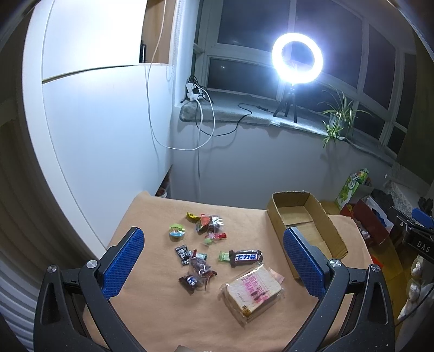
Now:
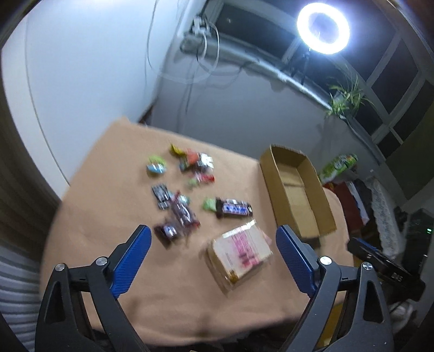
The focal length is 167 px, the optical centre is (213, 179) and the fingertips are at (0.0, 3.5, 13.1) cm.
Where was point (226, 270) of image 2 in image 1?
[240, 307]
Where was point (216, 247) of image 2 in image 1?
[229, 289]
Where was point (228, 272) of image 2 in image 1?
[241, 308]
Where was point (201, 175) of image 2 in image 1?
[214, 234]
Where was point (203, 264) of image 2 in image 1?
[222, 304]
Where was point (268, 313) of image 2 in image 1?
[286, 339]
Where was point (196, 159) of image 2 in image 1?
[208, 222]
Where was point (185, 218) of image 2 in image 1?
[202, 269]
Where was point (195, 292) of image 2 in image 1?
[216, 326]
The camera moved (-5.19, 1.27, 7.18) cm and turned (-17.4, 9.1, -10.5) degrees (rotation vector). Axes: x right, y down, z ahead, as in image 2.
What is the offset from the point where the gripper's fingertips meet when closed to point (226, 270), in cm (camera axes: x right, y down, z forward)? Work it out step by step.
In image 1: (240, 307)
Lens distortion: large, but it mostly cancels out here
Corrected for the turn = (240, 307) rotated by (17.4, -9.1, 10.5) degrees = (195, 240)
Parallax in x = 195 - 226 = -31 px
Pixels from centre = 195 - 213 = -18 px
Depth = (focal length × move right - pixels from centre × move ahead) / parallax = (167 × (-5.19) - (-18) × 7.18) / (-31) = (-866.73 - (-129.24)) / (-31) = -737.49 / (-31) = 23.8 cm
Right of the camera ≈ 2.0 cm
Down from the camera ≈ 14.5 cm
Offset = (right, down, depth) - fingertips = (2.0, 14.5, 23.8) - (0.0, 3.5, 13.1) = (2.0, 11.0, 10.7) cm
Is that point where the fingertips would close? no
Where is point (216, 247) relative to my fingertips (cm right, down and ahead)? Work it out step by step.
In image 1: (229, 289)
Lens distortion: large, but it mostly cancels out here
Corrected for the turn = (229, 289) rotated by (17.4, -9.1, 10.5) degrees = (189, 226)
Parallax in x = 189 - 216 = -27 px
Pixels from centre = 189 - 213 = -24 px
Depth = (focal length × move right - pixels from centre × move ahead) / parallax = (167 × (-5.19) - (-24) × 7.18) / (-27) = (-866.73 - (-172.32)) / (-27) = -694.41 / (-27) = 25.7 cm
Right of the camera ≈ 0.3 cm
Down from the camera ≈ 11.1 cm
Offset = (right, down, depth) - fingertips = (0.3, 11.1, 25.7) - (0.0, 3.5, 13.1) = (0.3, 7.6, 12.6) cm
Is that point where the fingertips would close? no
